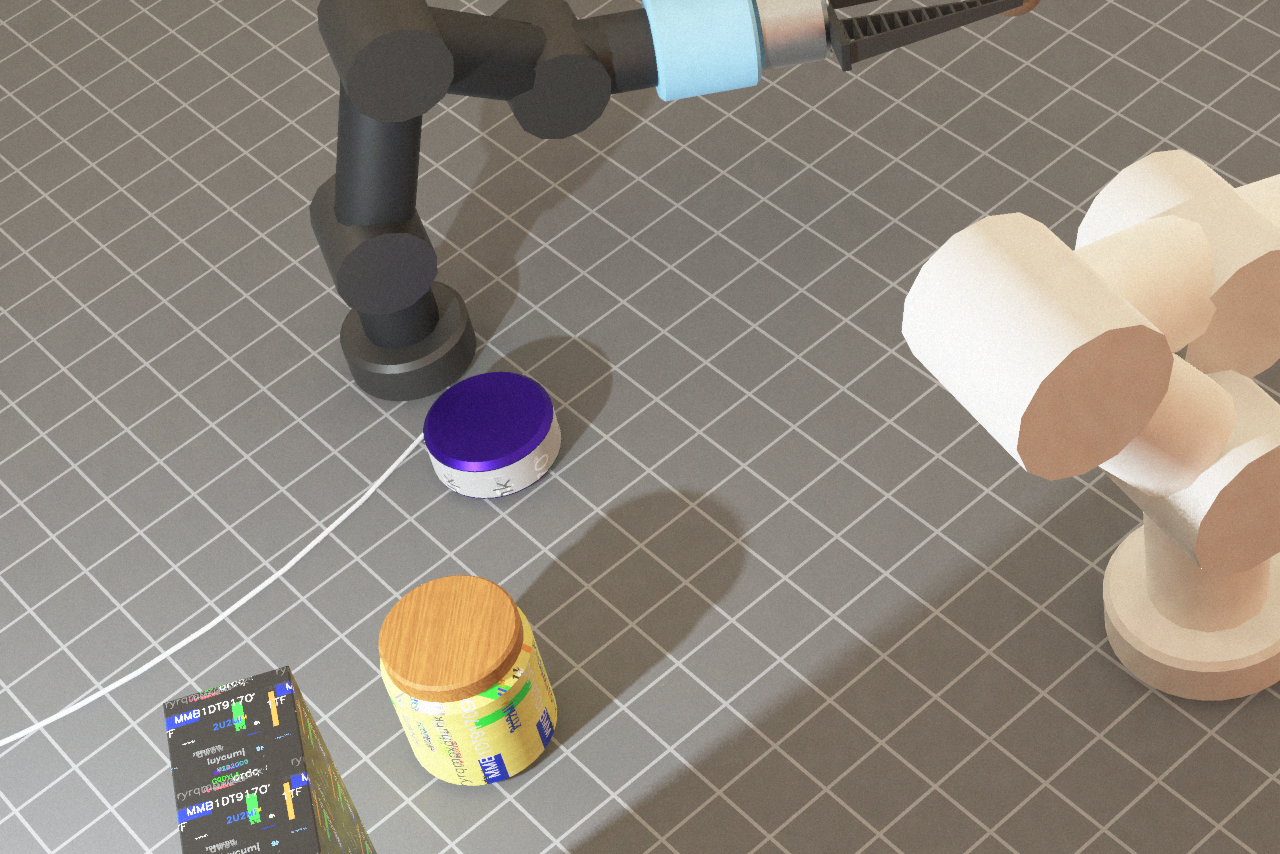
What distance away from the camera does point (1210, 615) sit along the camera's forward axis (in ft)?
4.523

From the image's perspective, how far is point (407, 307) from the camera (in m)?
1.630

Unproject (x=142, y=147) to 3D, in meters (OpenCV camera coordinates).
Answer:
(-0.377, -0.212, 1.900)

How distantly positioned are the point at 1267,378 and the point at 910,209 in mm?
283

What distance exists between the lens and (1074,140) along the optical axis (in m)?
1.723

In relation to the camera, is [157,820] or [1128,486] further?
[157,820]

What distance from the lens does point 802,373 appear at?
1.623m

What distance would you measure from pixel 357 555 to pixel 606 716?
8.54 inches

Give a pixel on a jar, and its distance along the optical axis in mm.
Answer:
(467, 680), 1382 mm

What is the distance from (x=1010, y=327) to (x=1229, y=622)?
0.314 m

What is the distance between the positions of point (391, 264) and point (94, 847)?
0.402 m

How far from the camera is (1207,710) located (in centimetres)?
139.8

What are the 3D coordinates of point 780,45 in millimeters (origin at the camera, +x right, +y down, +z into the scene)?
(91, -247, 1621)

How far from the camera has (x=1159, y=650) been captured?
1388 mm

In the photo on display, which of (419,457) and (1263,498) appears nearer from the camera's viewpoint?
(1263,498)

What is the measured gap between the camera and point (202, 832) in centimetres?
109.8

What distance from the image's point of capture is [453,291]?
1684 mm

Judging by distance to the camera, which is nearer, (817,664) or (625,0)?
(817,664)
